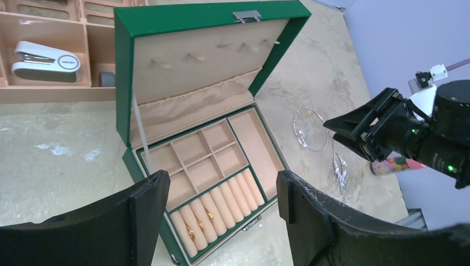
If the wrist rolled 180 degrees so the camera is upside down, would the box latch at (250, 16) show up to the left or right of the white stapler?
Left
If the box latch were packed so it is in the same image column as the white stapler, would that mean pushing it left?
Yes
